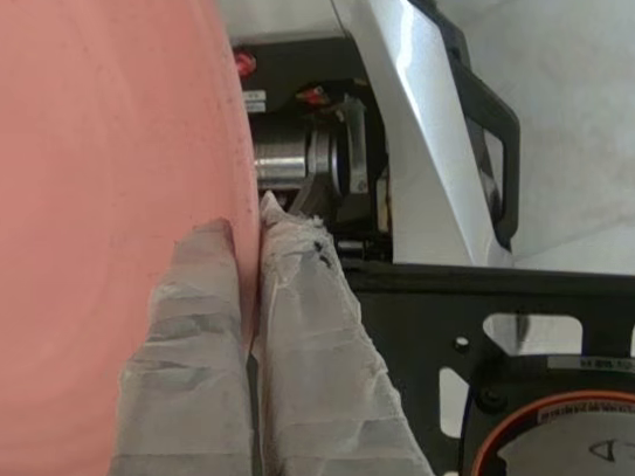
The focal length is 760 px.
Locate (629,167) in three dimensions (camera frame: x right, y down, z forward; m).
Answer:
(0.395, -0.089, 1.061)

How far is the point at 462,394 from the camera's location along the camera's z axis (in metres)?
0.314

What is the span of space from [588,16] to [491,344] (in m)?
0.811

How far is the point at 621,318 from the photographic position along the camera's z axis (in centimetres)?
29.4

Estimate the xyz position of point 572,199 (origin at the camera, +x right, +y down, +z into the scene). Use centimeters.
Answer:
(33.5, -5.0, 109.0)

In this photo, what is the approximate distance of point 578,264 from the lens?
112.0cm

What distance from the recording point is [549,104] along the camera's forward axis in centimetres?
105.5

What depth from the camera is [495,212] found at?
0.906 meters

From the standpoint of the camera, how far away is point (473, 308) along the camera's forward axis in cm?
31.0

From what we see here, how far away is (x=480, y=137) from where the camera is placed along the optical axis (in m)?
0.879

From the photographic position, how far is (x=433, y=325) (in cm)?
31.3

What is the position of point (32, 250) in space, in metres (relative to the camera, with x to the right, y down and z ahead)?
(-0.076, 0.003, 0.191)

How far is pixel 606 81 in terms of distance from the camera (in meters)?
1.032
